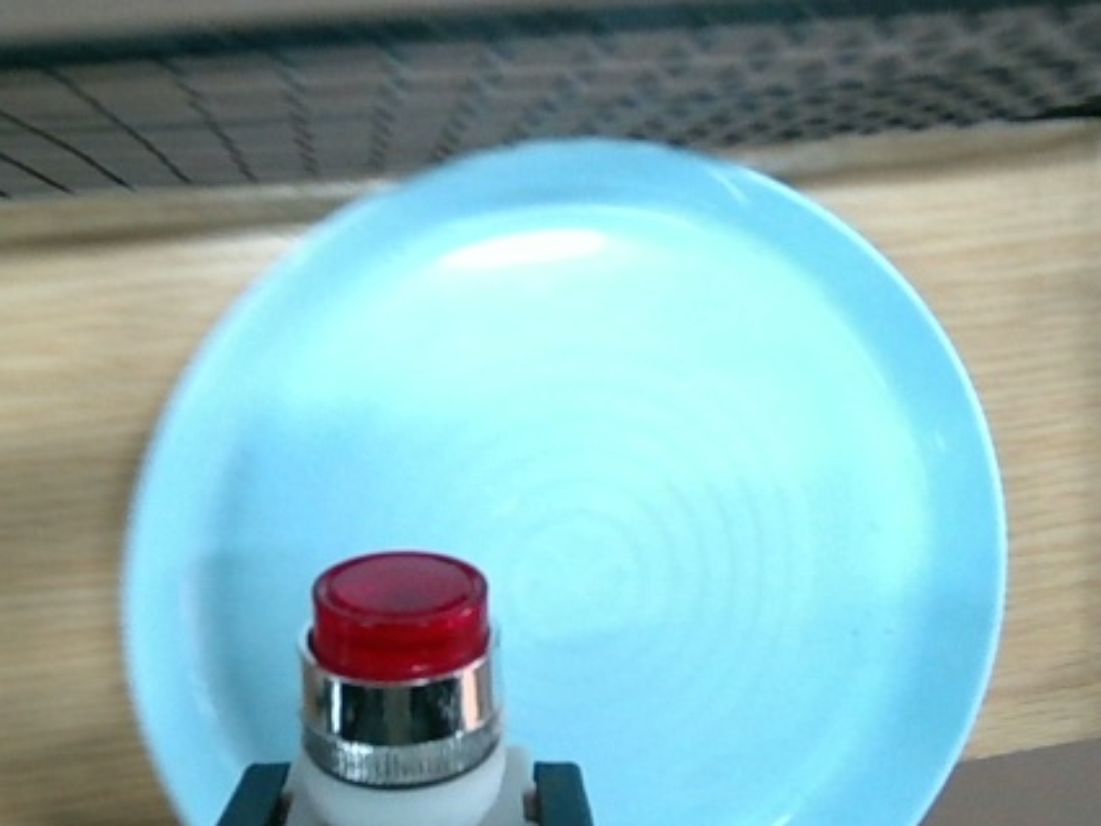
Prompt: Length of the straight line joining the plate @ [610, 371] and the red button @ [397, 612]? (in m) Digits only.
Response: 0.112

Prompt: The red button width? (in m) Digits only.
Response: 0.022

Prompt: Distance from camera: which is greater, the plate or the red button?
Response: plate

